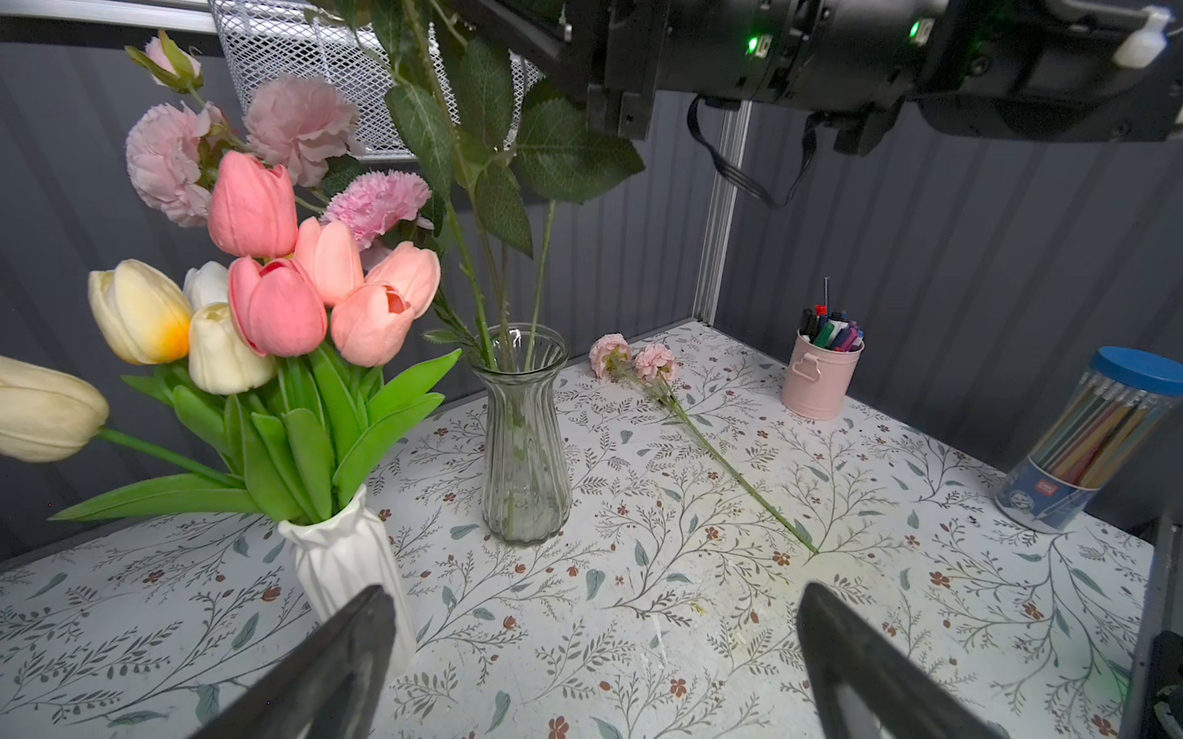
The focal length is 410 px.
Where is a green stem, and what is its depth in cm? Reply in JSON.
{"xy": [108, 435], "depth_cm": 18.5}
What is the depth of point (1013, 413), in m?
0.603
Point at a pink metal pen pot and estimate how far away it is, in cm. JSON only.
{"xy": [819, 373], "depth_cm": 62.3}
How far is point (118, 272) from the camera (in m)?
0.180
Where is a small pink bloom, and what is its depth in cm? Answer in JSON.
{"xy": [301, 119], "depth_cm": 27.2}
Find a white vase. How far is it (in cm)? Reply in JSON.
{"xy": [342, 547], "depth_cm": 27.2}
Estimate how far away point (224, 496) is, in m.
0.225
